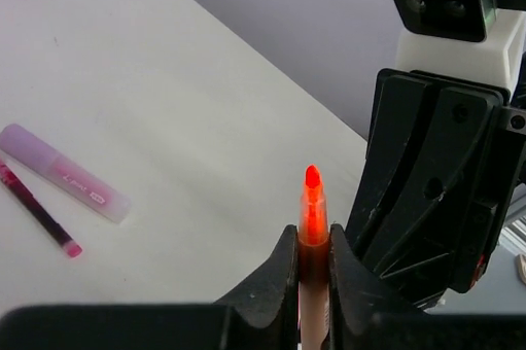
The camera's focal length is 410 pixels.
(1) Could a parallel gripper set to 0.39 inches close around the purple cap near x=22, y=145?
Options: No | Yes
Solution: No
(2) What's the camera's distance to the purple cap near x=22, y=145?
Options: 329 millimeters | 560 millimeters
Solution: 329 millimeters
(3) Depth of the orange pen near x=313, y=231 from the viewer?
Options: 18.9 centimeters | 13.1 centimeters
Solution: 13.1 centimeters
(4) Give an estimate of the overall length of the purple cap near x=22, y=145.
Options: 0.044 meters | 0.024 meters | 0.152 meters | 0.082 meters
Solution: 0.044 meters
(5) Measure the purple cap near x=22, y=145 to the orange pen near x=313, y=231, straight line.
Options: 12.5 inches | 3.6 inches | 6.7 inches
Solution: 12.5 inches
